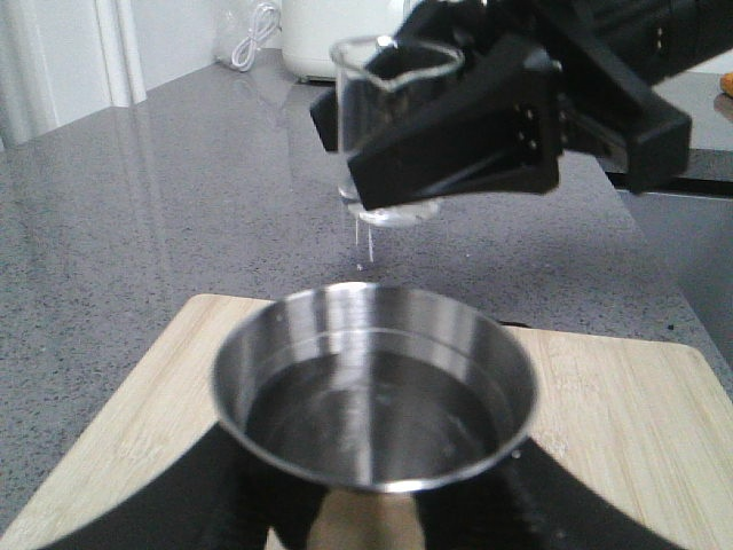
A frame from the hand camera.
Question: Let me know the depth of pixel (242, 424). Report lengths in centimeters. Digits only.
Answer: 10.2

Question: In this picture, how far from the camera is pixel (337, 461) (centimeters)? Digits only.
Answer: 11.3

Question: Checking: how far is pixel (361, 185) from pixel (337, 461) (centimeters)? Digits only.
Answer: 11.2

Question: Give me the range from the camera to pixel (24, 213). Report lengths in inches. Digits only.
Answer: 17.7

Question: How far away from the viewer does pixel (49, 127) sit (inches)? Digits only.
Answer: 26.1

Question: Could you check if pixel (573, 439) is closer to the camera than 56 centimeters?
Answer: Yes.

